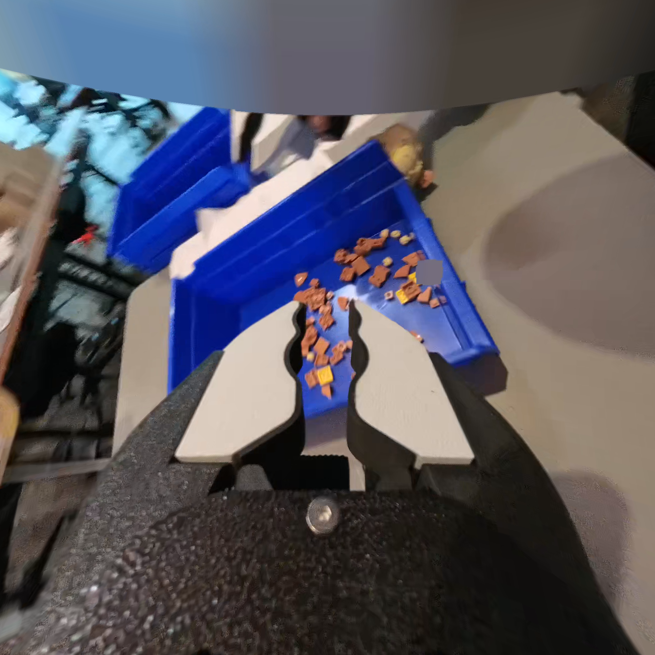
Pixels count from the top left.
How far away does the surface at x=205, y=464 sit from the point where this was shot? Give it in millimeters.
approx. 61 mm
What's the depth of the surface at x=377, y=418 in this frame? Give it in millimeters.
approx. 71 mm
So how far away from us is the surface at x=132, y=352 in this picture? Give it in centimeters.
approx. 52.9 cm
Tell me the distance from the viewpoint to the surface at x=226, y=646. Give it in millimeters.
approx. 36 mm
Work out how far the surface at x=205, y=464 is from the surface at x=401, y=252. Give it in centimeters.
approx. 30.3 cm
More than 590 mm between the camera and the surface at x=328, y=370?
no
